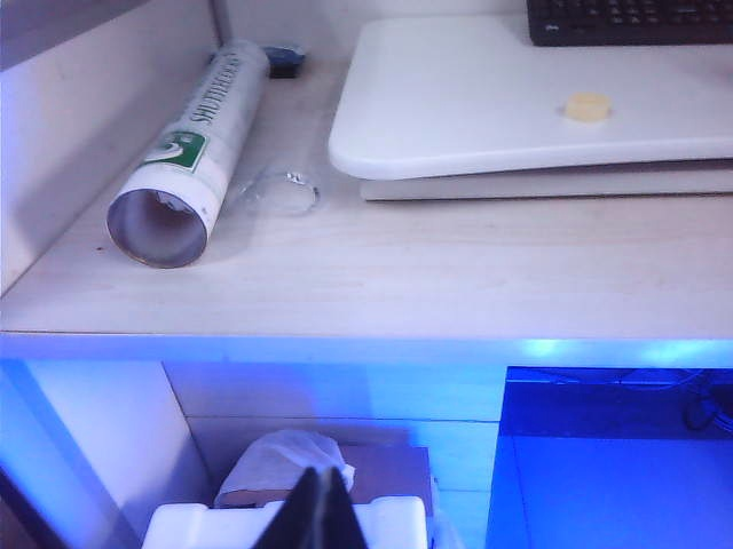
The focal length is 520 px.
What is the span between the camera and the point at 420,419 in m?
0.640

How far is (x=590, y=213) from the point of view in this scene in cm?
42.7

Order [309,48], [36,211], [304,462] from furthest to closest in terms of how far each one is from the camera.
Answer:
[309,48]
[304,462]
[36,211]

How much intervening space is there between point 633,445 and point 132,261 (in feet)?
3.712

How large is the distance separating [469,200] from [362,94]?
0.155 m

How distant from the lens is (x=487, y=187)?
0.427 meters

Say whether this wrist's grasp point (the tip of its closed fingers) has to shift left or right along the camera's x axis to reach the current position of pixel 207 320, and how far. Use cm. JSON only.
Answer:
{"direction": "left", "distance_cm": 10.1}

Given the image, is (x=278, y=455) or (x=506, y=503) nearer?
(x=278, y=455)

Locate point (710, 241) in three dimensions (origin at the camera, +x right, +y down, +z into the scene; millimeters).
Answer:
(249, -25, 389)

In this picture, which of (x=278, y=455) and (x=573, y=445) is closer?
(x=278, y=455)

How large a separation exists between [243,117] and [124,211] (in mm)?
184

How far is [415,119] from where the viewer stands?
452 mm

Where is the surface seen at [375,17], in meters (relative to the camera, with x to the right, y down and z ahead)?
(-0.002, -0.381, 0.770)

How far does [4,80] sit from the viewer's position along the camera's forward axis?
1.203ft

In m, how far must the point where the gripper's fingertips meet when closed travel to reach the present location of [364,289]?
0.267

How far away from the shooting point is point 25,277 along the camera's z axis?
38.4cm

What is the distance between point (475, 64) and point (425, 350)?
0.372 metres

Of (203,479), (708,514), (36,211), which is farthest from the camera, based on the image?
(708,514)

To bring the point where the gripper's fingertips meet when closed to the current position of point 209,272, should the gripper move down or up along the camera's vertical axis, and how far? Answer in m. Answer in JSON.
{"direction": "up", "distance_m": 0.040}

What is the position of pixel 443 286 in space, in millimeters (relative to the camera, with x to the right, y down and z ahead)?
(47, 7, 361)

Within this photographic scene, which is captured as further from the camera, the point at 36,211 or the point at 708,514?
the point at 708,514

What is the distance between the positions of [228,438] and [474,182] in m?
0.474

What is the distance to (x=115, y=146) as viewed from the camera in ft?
1.678

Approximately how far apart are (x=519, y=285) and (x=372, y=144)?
16.0 cm

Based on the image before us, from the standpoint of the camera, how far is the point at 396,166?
392mm

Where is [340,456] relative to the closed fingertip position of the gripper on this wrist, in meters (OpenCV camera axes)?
(-0.033, 0.178, 0.524)

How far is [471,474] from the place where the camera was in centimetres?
70.5
